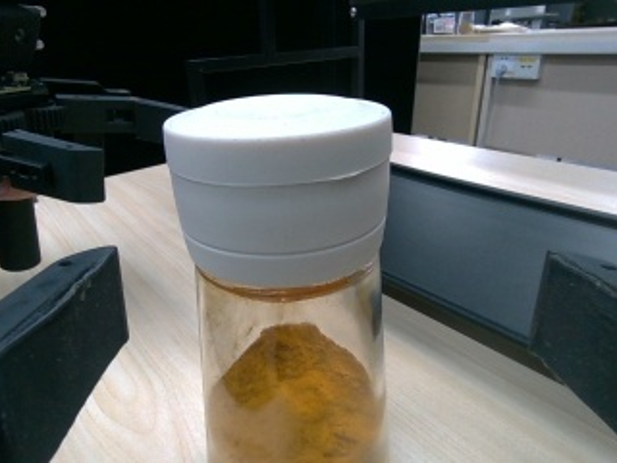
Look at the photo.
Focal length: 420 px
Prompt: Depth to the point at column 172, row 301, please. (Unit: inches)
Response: About 10.9 inches.

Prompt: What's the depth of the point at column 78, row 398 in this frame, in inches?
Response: About 2.9 inches from the camera.

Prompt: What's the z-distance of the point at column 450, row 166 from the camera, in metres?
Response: Looks like 0.524 metres.

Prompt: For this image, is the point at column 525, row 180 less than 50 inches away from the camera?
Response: Yes

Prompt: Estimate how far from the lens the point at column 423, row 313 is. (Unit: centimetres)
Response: 24.5 centimetres from the camera.

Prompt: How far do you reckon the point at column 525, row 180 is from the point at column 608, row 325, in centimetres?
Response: approx 43.6 centimetres

